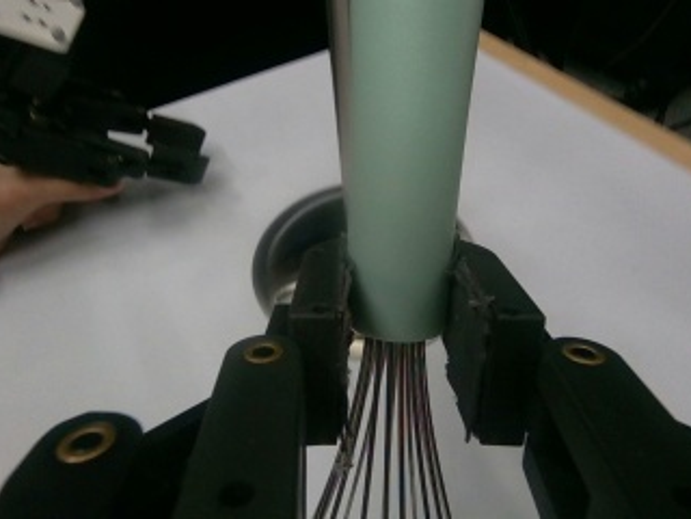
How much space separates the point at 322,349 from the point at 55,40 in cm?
26.8

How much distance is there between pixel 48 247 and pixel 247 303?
162 millimetres

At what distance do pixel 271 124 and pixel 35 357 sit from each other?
0.254 meters

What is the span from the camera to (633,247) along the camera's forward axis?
11.92 inches

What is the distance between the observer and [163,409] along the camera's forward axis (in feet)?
0.834

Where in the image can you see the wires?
(383, 431)

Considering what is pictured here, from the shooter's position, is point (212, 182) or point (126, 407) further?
point (212, 182)

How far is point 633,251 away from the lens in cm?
30.1

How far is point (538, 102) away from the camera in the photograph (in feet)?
1.343

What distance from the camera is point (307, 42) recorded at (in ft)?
4.536

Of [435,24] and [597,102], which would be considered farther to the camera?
[597,102]

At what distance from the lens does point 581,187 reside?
0.341 m

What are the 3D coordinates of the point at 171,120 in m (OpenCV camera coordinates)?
(-0.128, -0.103, 0.345)

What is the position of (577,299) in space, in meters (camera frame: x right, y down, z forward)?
(0.141, 0.024, 0.282)

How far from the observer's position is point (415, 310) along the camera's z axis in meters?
0.095

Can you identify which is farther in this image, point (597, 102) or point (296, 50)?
point (296, 50)

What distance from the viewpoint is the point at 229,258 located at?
320 mm

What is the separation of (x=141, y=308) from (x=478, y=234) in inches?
8.92
